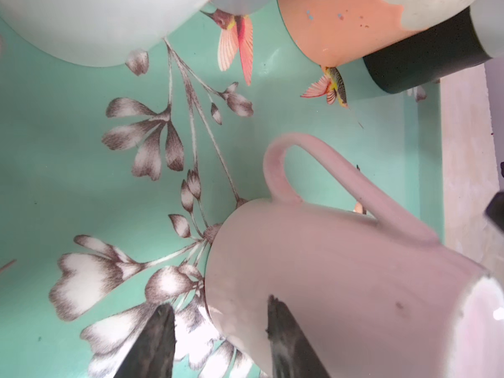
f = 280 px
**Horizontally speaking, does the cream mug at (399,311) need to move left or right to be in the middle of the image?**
left

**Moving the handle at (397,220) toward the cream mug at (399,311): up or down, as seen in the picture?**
down

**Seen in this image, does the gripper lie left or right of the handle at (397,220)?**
left

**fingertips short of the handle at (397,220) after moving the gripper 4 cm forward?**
no

